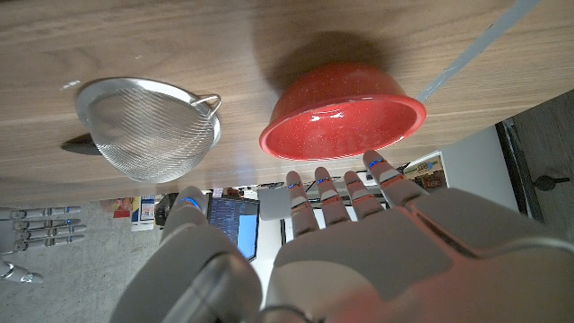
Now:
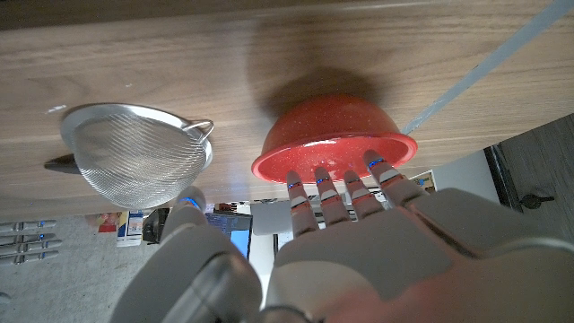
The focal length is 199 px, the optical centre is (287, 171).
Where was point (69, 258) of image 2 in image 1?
[88, 242]
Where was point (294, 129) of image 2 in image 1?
[301, 96]
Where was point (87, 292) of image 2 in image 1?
[107, 272]
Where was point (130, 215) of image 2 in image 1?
[142, 201]
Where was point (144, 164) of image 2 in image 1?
[156, 139]
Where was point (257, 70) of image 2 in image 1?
[264, 36]
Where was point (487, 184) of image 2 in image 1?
[498, 166]
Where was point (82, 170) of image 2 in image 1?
[100, 146]
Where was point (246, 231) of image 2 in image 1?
[253, 216]
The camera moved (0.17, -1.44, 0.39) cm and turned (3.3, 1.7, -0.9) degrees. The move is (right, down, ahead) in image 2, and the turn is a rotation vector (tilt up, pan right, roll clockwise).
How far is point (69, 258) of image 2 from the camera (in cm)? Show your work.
Same point in image 1: (88, 242)
Lens distortion: small, but non-square pixels can throw off triangulation
Depth by eye: about 97.8 cm
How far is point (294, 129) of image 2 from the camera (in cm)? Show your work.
Same point in image 1: (301, 96)
Lens distortion: small, but non-square pixels can throw off triangulation
Depth by eye: about 15.5 cm
